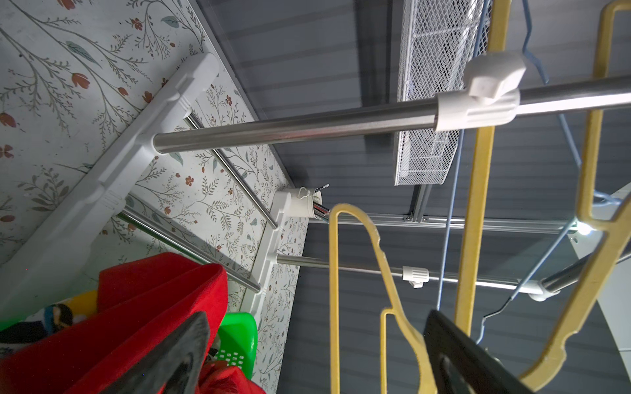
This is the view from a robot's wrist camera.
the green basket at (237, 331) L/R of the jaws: left
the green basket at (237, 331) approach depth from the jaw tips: 182 mm
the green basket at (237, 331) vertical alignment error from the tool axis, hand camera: down by 283 mm
